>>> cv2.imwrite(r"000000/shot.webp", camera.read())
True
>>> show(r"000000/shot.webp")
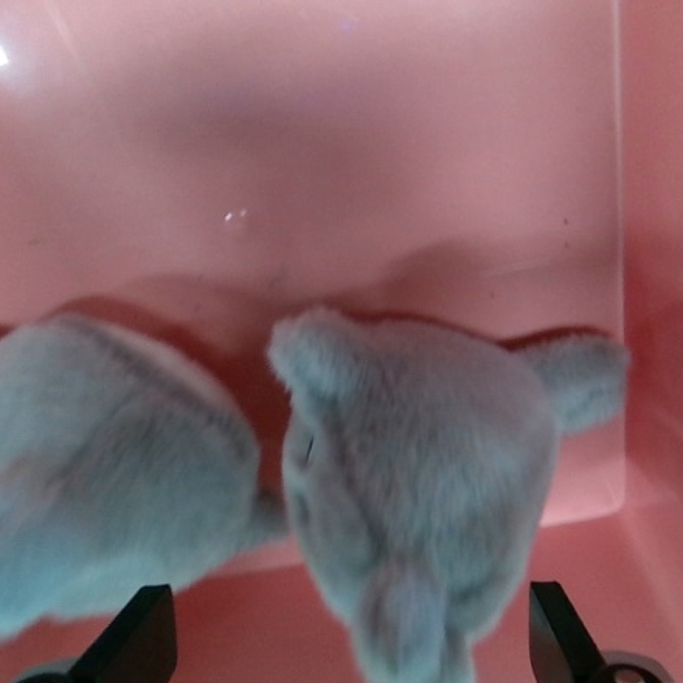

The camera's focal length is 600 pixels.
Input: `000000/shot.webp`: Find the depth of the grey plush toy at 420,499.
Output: 0.145 m, roughly.
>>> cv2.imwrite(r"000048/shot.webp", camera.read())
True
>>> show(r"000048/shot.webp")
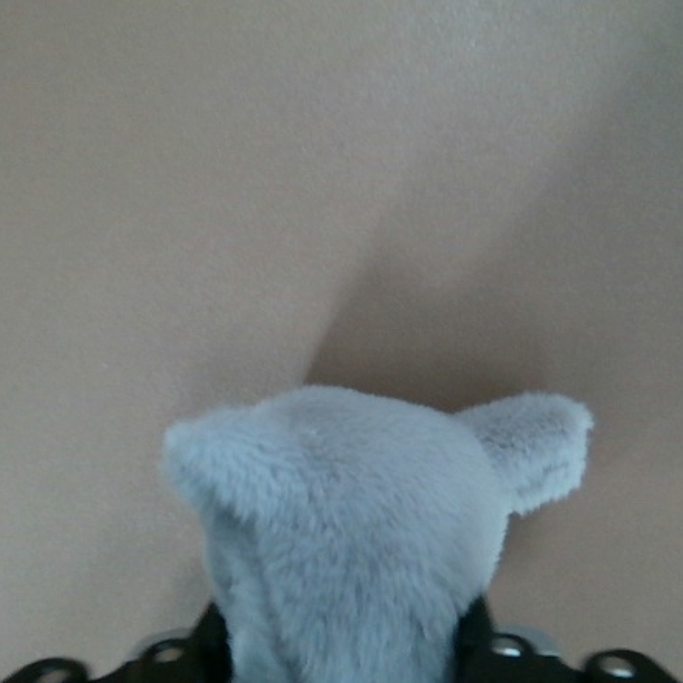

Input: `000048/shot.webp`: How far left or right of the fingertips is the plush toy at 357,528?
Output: Roughly 0.004 m to the right.
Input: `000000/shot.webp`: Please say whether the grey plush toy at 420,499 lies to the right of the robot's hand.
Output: Yes.
